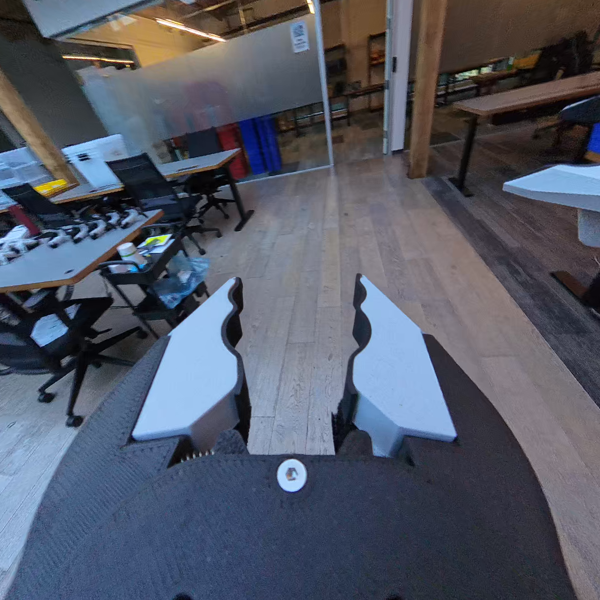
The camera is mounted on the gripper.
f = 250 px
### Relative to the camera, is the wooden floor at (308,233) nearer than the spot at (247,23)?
Yes.

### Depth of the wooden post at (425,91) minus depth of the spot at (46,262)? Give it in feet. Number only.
4.2

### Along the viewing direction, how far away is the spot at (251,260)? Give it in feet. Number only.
8.0

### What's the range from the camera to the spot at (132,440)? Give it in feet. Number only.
0.2

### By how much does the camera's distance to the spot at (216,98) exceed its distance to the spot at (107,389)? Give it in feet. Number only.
7.7

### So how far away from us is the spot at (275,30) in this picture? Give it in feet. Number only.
11.1

